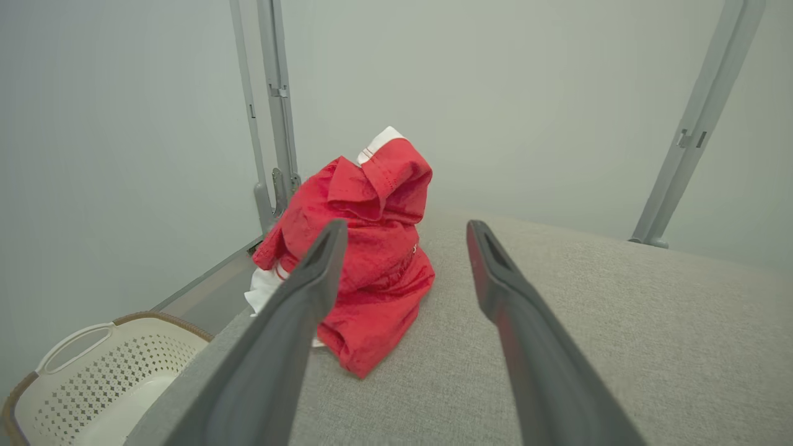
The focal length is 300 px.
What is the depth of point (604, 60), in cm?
59.2
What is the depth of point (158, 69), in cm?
54.3
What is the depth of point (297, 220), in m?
0.258
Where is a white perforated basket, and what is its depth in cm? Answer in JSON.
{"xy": [78, 403], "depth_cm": 48.1}
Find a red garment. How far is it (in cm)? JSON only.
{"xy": [373, 194], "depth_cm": 25.2}
